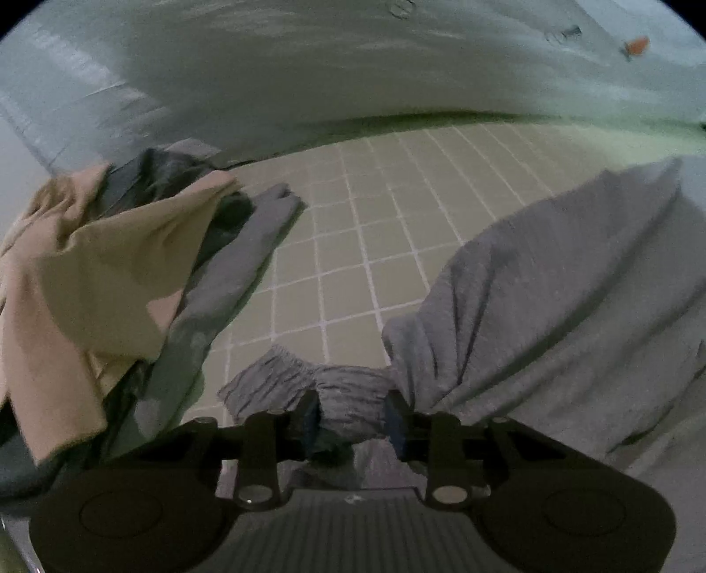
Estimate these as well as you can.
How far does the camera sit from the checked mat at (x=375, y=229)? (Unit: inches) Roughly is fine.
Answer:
About 11 inches.
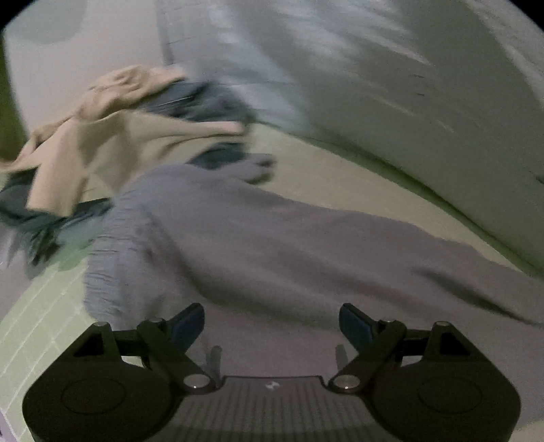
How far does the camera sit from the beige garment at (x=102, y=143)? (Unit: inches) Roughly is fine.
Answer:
About 8 inches.
